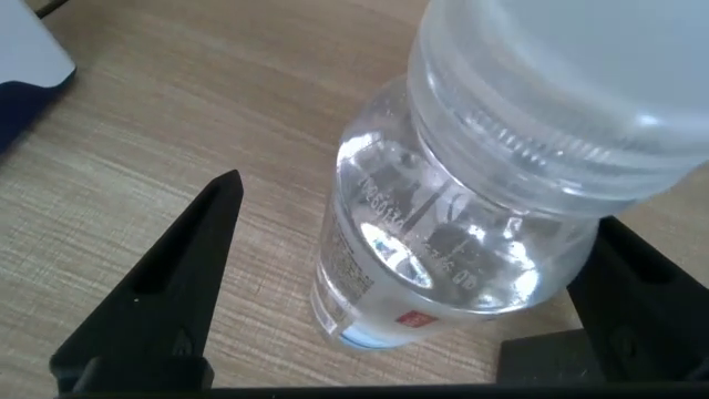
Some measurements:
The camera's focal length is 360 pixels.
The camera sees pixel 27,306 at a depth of 19.0 cm.
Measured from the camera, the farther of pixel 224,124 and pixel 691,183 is pixel 691,183.
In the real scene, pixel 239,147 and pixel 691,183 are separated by 35.8 cm, point to point.
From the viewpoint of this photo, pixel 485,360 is 21.2 cm away.
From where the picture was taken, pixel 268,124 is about 25.6 cm away.
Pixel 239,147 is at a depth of 24.6 cm.
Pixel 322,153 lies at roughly 25.3 cm from the camera.
